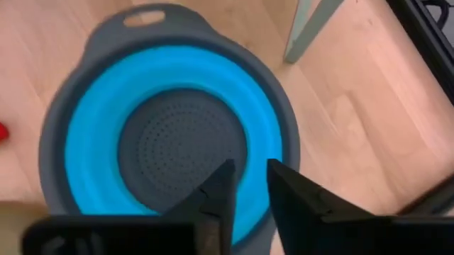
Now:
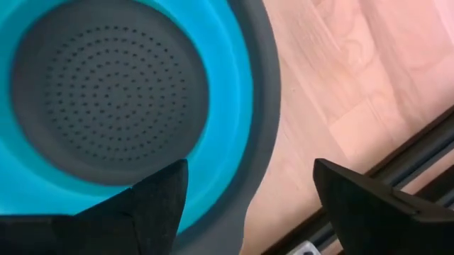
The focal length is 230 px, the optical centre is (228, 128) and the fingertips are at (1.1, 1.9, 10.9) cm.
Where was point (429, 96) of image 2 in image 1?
[412, 179]
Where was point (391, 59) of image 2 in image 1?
[379, 146]
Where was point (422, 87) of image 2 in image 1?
[405, 170]
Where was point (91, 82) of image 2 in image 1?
[167, 140]
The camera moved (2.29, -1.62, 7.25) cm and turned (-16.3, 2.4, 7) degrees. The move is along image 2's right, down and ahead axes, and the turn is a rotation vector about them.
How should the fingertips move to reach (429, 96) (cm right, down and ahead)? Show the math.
Match in image 1: (412, 179)
Lens distortion: small
Without the rotation = (412, 179) rotated by (16.3, -2.4, -7) degrees = (396, 91)
Shift in x = 396 - 429 = -33 px
Pixels from centre = 396 - 228 = 168 px
Depth = (focal length * move right - pixels from centre * move ahead) / shift = (230 * 2.29 - 168 * 7.25) / (-33) = (526.7 - 1218) / (-33) = -691.3 / (-33) = 20.9 cm
Right of the camera: about 18.6 cm
Down from the camera: about -3.0 cm
From the fingertips = (right, down, depth) - fingertips = (18.6, -3.0, 20.9) - (1.1, 1.9, 10.9) = (17.5, -4.9, 10.0) cm
Between the fingers? no
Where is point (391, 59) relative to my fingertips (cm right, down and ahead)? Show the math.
Match in image 1: (379, 146)
Lens distortion: small
Without the rotation = (379, 146) rotated by (16.3, -2.4, -7) degrees = (367, 62)
Shift in x = 367 - 391 = -24 px
Pixels from centre = 367 - 228 = 139 px
Depth = (focal length * move right - pixels from centre * move ahead) / shift = (230 * 2.29 - 139 * 7.25) / (-24) = (526.7 - 1007.75) / (-24) = -481.05 / (-24) = 20.0 cm
Right of the camera: about 14.4 cm
Down from the camera: about -6.2 cm
From the fingertips = (right, down, depth) - fingertips = (14.4, -6.2, 20.0) - (1.1, 1.9, 10.9) = (13.3, -8.1, 9.1) cm
Between the fingers? no
